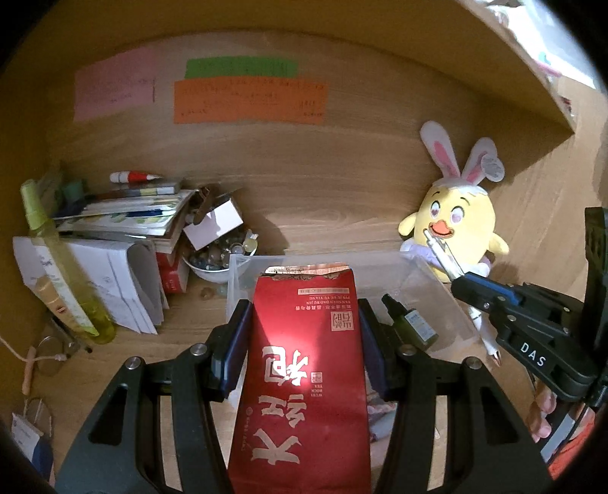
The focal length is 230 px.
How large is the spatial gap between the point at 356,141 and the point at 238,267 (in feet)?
0.811

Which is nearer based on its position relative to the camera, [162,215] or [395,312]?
[162,215]

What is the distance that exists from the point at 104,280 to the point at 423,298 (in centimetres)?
39.7

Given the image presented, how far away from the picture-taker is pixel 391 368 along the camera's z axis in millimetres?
68

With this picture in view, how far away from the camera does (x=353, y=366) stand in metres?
0.087

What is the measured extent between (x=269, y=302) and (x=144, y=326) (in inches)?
8.64

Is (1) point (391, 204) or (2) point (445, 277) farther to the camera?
(1) point (391, 204)

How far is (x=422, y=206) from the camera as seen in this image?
1.244 ft

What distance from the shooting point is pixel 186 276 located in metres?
0.298

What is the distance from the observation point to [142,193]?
0.241 m

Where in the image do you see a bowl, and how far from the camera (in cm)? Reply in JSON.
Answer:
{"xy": [216, 273], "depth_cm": 27.3}

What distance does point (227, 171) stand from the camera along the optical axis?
30.7 cm

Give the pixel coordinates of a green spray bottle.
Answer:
(57, 266)

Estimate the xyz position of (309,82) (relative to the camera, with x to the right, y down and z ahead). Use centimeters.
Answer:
(0.7, -21.7, 25.6)

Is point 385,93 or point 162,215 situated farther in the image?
point 385,93

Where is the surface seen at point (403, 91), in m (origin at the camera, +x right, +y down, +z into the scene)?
(0.154, -0.240, 0.280)

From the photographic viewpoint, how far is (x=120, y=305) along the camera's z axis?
0.657 feet

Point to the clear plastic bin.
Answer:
(437, 300)

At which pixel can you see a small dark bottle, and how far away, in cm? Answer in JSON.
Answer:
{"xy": [410, 323], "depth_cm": 24.9}

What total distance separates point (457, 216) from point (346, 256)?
19.4 centimetres

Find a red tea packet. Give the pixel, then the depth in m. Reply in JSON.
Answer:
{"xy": [304, 365], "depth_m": 0.089}

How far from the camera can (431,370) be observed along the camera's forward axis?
0.061m

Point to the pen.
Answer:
(445, 258)
